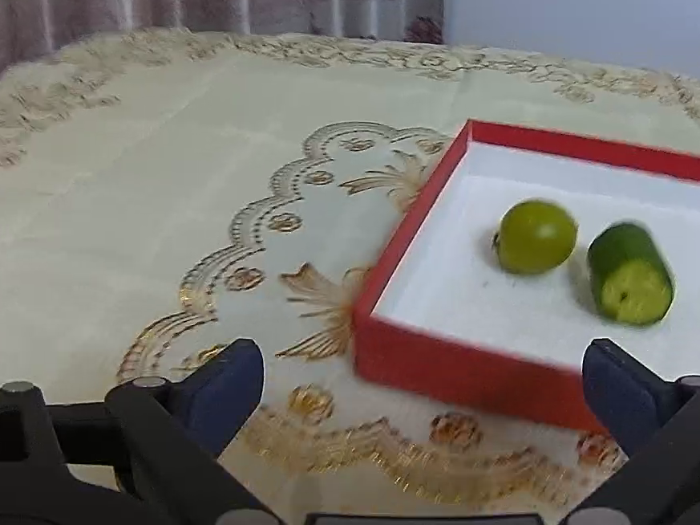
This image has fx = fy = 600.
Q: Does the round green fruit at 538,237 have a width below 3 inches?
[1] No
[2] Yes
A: 2
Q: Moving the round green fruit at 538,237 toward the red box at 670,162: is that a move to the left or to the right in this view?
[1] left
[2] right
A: 2
